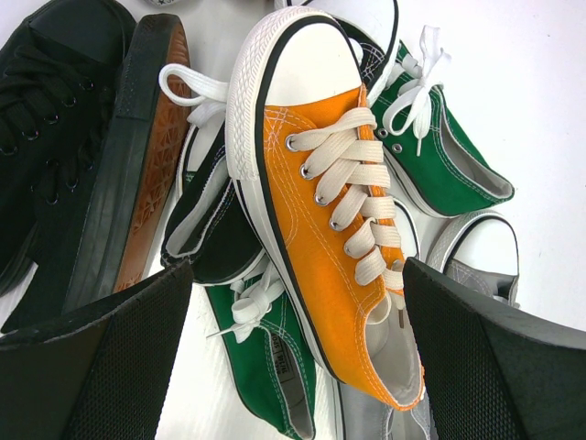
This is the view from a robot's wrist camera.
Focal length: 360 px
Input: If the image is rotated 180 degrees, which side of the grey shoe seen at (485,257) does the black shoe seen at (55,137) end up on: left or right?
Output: Right
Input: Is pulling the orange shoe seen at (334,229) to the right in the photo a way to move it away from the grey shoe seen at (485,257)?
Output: No
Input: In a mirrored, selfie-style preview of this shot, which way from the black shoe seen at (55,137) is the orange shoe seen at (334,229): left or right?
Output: Left
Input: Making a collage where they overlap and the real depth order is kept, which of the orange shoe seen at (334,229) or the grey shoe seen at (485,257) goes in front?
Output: The orange shoe
